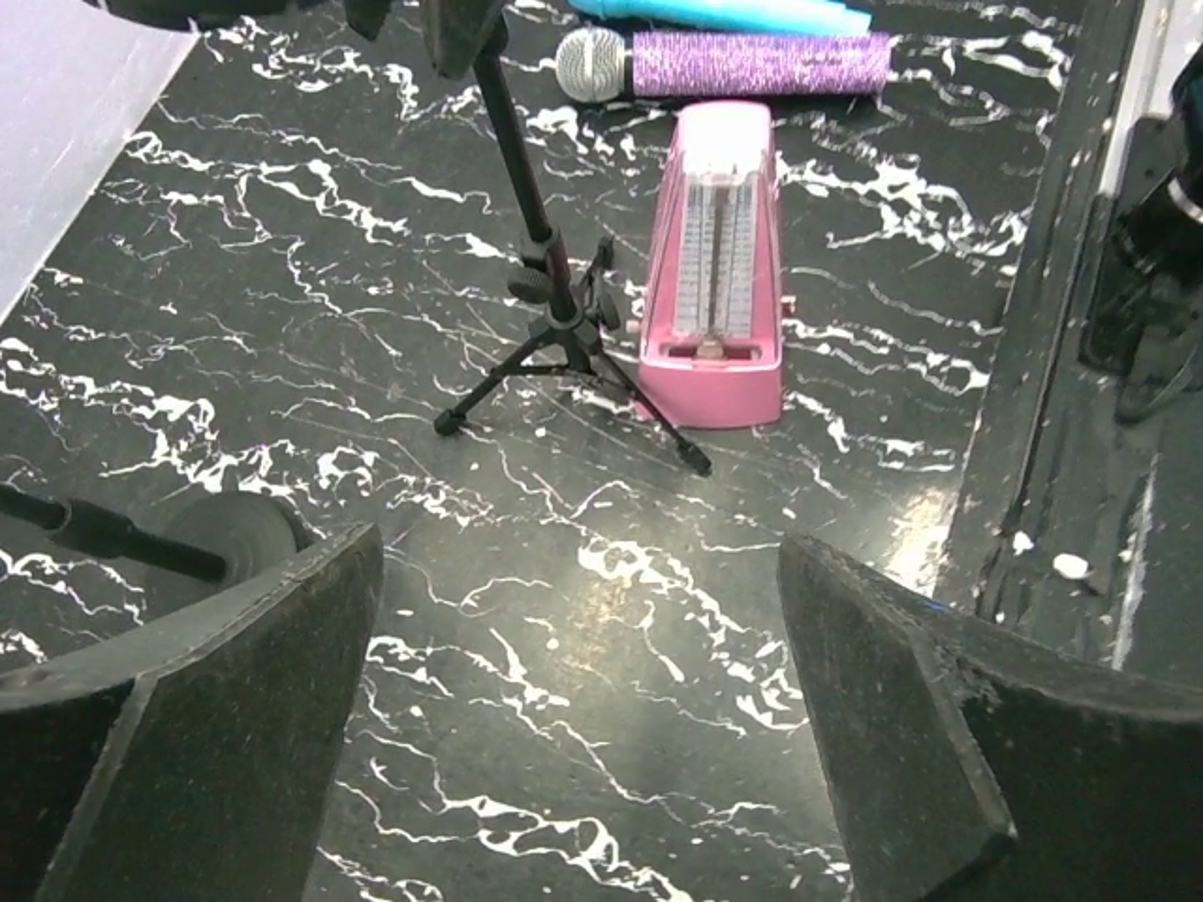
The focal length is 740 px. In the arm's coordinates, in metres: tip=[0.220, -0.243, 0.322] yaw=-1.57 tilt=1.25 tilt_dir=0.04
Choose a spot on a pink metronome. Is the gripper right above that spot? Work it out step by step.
Pink metronome: at (711, 305)
Spot straight below the gripper: (640, 677)
Error right in the picture ≈ 0.045 m
Error up in the picture ≈ 0.175 m
Picture right, in the arm's axes = (cos(yaw), sin(yaw)) = (cos(-1.57), sin(-1.57)) = (0.001, -1.000)
Picture up, in the arm's axes = (-sin(yaw), cos(yaw)) = (1.000, 0.001)
Move = error right * picture right + error up * picture up = 0.045 * (0.001, -1.000) + 0.175 * (1.000, 0.001) = (0.175, -0.045) m
Target = tip + move = (0.220, -0.243) + (0.175, -0.045) = (0.395, -0.288) m
Distance to move = sqrt(0.175^2 + (-0.045)^2) = 0.181 m
Lined up (within 0.02 m)? 0.181 >= 0.02, so no
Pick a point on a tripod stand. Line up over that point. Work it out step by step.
Tripod stand: at (578, 311)
Spot straight below the gripper: (640, 677)
Error right in the picture ≈ -0.027 m
Error up in the picture ≈ 0.187 m
Picture right, in the arm's axes = (cos(yaw), sin(yaw)) = (cos(-1.57), sin(-1.57)) = (0.001, -1.000)
Picture up, in the arm's axes = (-sin(yaw), cos(yaw)) = (1.000, 0.001)
Move = error right * picture right + error up * picture up = -0.027 * (0.001, -1.000) + 0.187 * (1.000, 0.001) = (0.187, 0.027) m
Target = tip + move = (0.220, -0.243) + (0.187, 0.027) = (0.407, -0.216) m
Distance to move = sqrt(0.187^2 + 0.027^2) = 0.189 m
Lined up already (within 0.02 m)? 0.189 >= 0.02, so no
